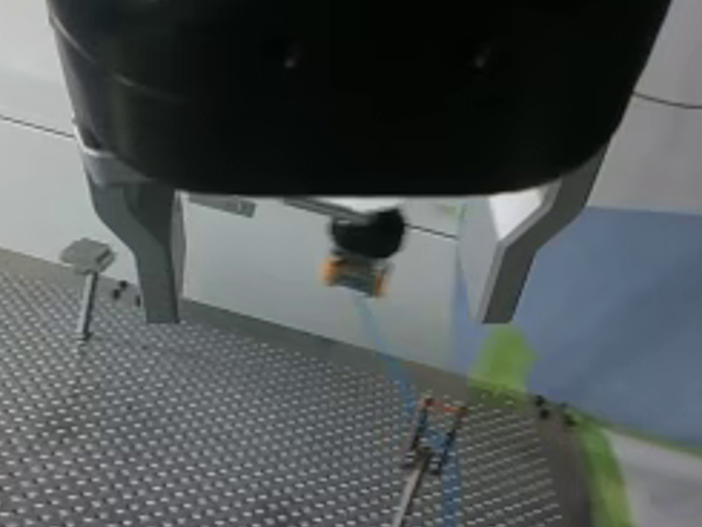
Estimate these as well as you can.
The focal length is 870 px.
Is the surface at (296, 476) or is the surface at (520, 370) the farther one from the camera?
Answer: The surface at (520, 370).
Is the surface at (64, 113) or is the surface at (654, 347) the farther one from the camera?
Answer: The surface at (64, 113).
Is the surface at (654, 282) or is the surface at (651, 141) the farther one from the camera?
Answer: The surface at (651, 141).
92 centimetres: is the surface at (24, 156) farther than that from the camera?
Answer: Yes.
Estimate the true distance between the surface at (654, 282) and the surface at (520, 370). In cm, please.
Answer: Around 39 centimetres.
